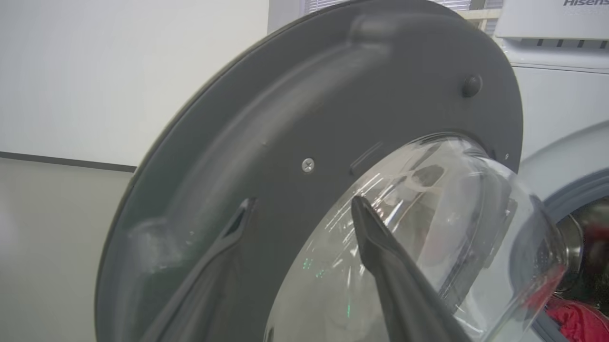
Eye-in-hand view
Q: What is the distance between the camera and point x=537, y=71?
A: around 307mm
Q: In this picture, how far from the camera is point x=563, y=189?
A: around 317mm
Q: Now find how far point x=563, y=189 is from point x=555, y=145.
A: around 65mm
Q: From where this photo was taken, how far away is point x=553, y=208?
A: around 332mm
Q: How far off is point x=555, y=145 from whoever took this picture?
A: around 314mm
